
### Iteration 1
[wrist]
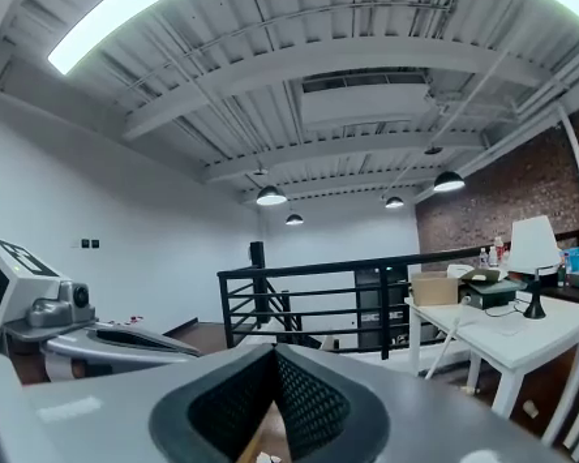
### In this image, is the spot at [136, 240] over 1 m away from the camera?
Yes.

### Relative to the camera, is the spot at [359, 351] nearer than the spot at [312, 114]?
Yes.


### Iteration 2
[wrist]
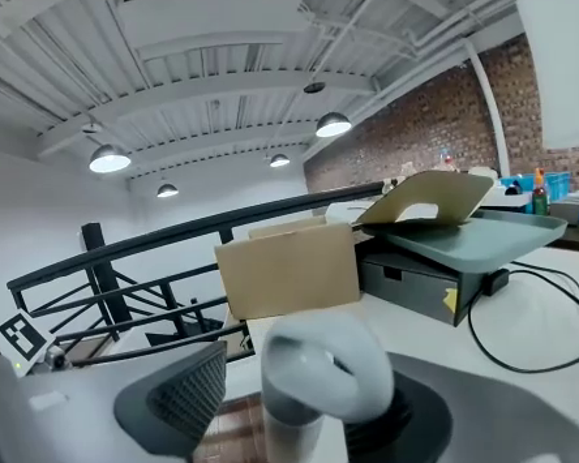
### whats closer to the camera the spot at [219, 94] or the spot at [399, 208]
spot at [399, 208]

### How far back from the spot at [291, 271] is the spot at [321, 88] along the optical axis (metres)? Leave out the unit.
2.02

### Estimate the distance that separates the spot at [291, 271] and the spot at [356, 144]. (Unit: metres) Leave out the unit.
4.47

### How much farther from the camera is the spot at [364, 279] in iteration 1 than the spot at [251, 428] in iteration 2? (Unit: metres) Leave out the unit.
5.81

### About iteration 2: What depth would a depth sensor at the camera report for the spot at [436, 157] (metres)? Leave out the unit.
2.49

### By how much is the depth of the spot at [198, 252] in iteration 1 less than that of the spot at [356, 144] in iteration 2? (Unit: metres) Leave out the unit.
0.62

